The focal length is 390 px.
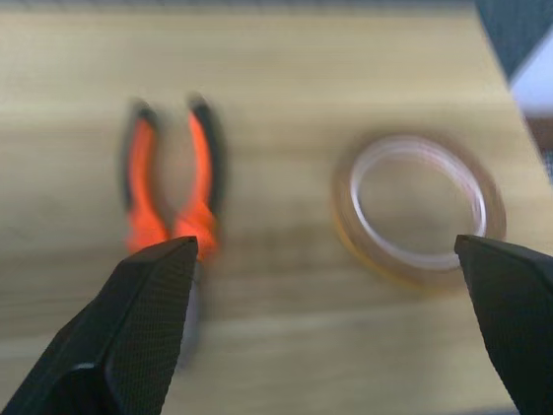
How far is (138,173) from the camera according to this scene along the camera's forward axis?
0.696 ft

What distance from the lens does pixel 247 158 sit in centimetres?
22.4

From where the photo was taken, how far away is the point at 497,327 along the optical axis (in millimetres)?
83

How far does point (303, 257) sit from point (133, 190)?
97mm

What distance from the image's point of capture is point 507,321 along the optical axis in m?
0.079

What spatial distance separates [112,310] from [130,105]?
0.202 metres

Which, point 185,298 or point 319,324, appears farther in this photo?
point 319,324

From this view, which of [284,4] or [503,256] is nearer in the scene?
[503,256]

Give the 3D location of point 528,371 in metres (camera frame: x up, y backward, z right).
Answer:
(-0.031, -0.072, 0.048)

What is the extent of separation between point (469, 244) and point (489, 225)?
0.431ft

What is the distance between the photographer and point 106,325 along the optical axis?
0.062m

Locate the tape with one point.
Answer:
[418, 208]

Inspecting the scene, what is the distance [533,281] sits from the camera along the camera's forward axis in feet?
0.232

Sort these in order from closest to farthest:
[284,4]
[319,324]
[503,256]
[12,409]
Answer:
[12,409] < [503,256] < [319,324] < [284,4]

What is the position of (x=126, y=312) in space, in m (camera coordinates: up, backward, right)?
(-0.017, -0.064, -0.025)

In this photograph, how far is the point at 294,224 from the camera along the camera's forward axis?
0.209 meters

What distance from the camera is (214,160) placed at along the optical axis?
22.0 centimetres

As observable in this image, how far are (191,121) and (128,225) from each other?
2.90 inches
